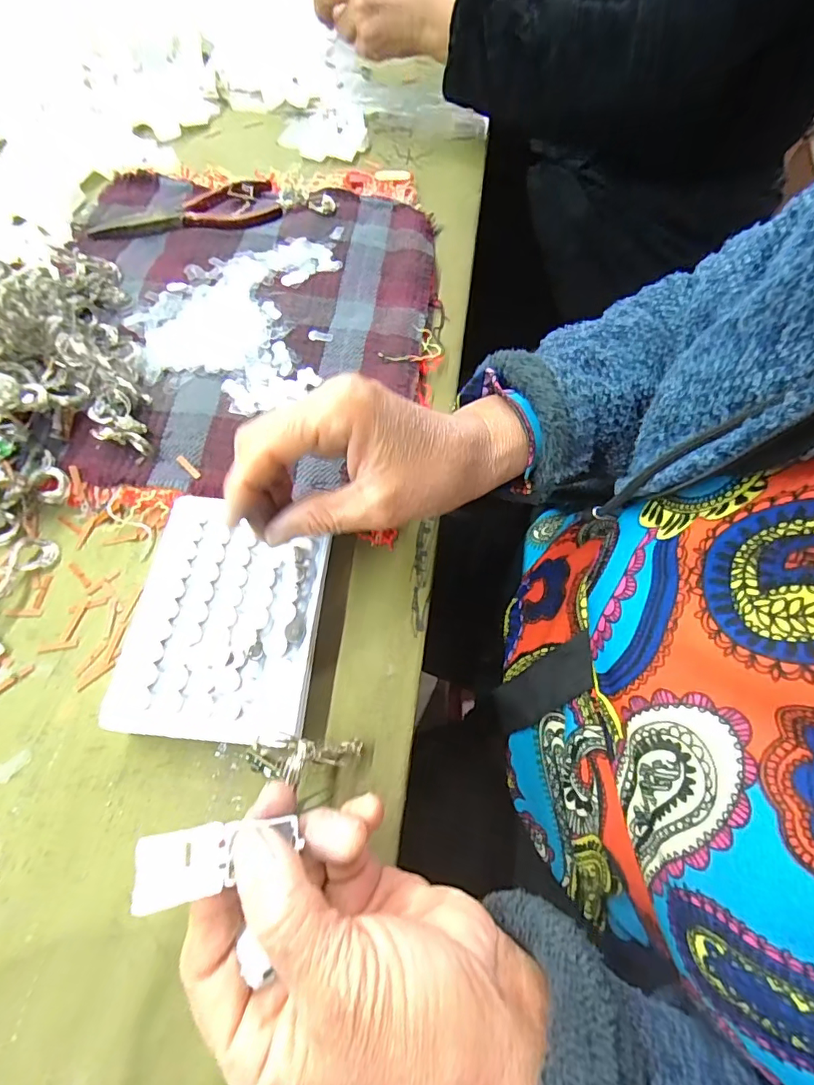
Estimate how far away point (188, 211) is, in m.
0.407
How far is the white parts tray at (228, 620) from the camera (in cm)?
26.7
